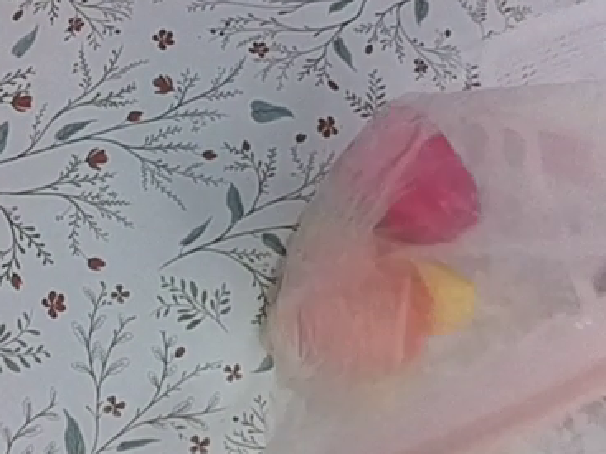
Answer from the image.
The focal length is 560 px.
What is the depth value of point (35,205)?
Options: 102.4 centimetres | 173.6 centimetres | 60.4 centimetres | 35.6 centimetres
35.6 centimetres
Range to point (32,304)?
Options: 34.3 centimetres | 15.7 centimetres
34.3 centimetres
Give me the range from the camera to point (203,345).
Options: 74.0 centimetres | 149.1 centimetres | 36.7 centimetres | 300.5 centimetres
36.7 centimetres
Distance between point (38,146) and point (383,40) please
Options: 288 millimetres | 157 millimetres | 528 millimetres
288 millimetres
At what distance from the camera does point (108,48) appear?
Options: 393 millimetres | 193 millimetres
393 millimetres
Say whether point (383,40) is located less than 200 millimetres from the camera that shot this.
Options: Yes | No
No
